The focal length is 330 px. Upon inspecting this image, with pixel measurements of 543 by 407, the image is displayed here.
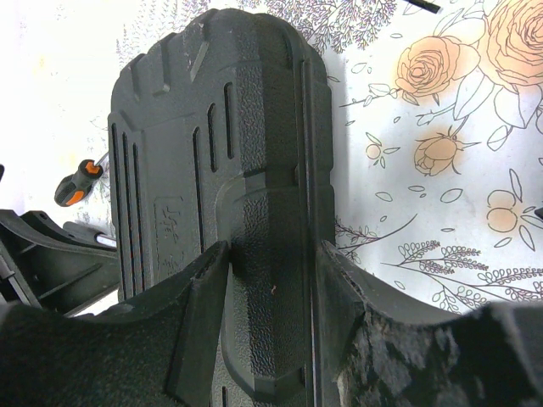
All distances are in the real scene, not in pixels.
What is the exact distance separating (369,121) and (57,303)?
0.271 metres

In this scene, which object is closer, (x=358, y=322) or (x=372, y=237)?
(x=358, y=322)

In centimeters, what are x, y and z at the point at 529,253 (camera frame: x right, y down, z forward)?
(10.0, 1.8, 12.9)

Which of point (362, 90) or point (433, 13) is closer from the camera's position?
point (433, 13)

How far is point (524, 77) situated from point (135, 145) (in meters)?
0.190

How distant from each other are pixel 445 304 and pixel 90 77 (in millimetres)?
425

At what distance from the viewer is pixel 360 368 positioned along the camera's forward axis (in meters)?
0.072

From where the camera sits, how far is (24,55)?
1.823ft

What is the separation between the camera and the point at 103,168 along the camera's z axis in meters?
0.379

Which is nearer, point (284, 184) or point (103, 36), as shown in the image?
point (284, 184)

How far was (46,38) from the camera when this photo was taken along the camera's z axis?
0.477 metres

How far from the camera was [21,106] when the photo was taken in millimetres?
592

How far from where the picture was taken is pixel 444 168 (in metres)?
0.147

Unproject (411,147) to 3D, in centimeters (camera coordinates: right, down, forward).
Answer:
(6.5, -2.8, 15.5)

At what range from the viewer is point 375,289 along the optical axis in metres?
0.089

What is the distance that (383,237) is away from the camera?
0.168 meters

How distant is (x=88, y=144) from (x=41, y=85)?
20.4cm

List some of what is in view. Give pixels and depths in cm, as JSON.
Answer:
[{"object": "screwdriver", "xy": [79, 181], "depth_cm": 37.7}]
